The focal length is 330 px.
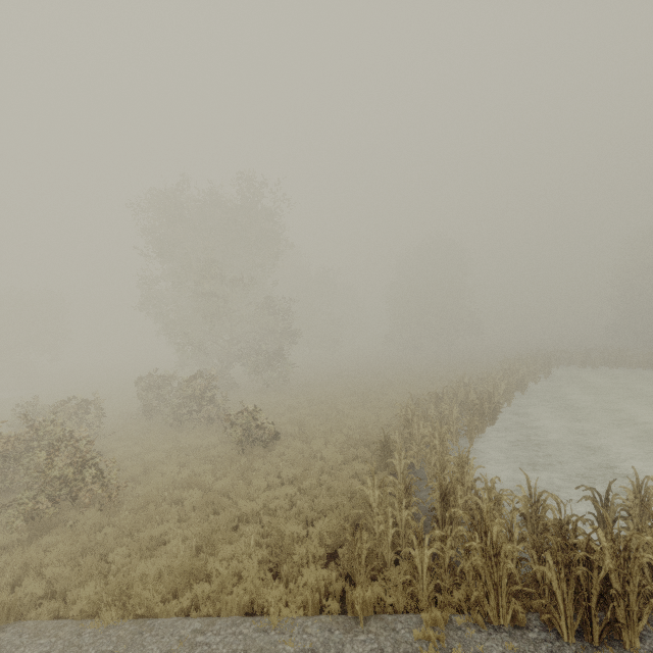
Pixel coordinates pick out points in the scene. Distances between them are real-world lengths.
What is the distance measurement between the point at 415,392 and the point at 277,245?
54.0ft

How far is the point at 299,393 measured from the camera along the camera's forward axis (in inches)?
928

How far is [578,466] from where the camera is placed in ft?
38.2

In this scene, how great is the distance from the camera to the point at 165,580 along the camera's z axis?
21.2ft

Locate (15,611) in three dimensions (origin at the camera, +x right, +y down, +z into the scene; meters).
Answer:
(-5.33, 4.89, 5.60)

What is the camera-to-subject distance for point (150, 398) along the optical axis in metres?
18.5

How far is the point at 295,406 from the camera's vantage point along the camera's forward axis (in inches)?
793

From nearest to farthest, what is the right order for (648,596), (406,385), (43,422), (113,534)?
(648,596), (113,534), (43,422), (406,385)

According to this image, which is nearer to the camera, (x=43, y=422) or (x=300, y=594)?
(x=300, y=594)

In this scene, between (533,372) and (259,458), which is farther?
(533,372)

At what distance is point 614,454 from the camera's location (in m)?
12.6

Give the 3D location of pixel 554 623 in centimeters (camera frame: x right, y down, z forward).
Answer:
(331, 431, 473)

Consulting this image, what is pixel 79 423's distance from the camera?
49.4 feet

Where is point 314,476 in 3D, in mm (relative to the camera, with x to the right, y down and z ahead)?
(-387, 4962, 10766)

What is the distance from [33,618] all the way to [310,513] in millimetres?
5516

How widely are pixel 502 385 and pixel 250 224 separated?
2044 centimetres

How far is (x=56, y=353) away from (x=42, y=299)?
693 cm

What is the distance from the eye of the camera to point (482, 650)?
15.1ft

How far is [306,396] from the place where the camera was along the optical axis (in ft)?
74.9

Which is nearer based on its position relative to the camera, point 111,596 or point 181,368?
point 111,596

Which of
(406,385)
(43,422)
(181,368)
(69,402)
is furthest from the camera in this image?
(181,368)
